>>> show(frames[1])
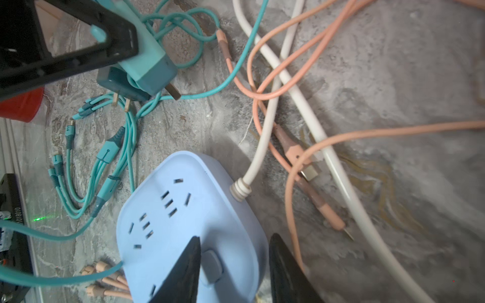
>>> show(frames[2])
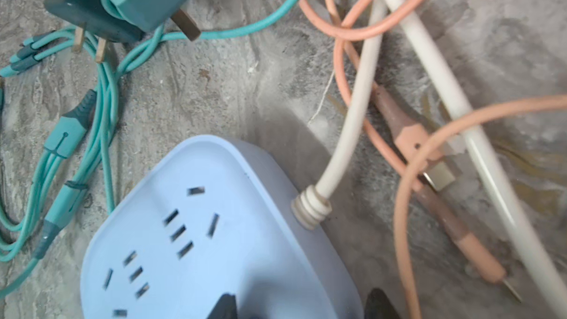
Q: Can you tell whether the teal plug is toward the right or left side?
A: left
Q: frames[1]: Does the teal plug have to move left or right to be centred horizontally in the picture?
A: right
